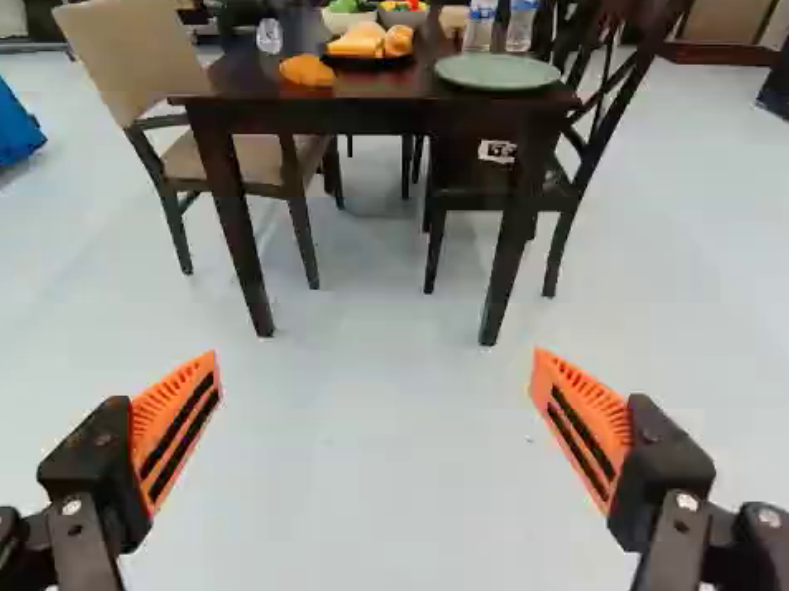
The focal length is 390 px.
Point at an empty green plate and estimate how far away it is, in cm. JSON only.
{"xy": [498, 72], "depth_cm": 82.8}
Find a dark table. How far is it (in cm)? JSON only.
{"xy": [394, 115], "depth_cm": 76.1}
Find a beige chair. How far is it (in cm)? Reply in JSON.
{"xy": [139, 48], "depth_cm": 109.9}
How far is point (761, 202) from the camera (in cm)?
183.0
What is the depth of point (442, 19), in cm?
114.1
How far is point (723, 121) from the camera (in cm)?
260.4
